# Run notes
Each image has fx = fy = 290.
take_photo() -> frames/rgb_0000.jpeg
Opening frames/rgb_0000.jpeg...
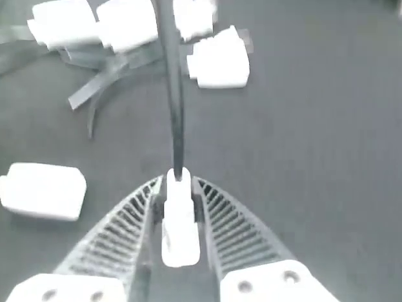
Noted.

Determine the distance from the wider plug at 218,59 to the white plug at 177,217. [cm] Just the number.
18.7
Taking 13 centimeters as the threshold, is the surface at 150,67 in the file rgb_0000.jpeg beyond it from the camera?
yes
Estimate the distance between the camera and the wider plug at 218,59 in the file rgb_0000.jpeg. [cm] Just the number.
26.5
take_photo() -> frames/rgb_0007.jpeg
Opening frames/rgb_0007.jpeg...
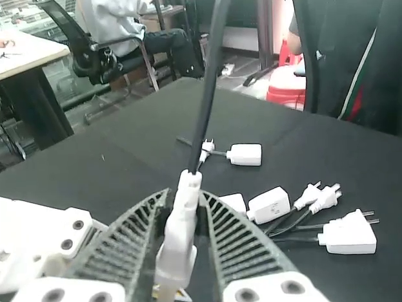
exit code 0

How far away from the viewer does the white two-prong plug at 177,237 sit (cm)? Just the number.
11.5
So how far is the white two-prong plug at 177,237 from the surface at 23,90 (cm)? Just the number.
140.3
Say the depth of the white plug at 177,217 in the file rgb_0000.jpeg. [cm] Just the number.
11.4
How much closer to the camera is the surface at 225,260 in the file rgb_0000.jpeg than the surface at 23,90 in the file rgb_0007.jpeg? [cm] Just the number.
117.1
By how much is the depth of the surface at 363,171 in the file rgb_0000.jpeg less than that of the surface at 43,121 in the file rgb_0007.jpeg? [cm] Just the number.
110.8
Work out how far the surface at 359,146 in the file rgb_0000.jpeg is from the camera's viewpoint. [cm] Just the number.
27.0
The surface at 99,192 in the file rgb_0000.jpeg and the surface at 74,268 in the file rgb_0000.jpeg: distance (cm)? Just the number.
14.6
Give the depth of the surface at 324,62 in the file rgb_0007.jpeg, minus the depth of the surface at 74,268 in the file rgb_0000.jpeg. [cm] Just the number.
51.0
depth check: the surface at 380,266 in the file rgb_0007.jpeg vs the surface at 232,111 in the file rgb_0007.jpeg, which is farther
surface at 232,111 in the file rgb_0007.jpeg
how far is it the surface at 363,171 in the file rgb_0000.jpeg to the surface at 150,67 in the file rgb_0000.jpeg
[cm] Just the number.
21.3
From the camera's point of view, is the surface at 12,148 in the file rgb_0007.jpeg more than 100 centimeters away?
yes
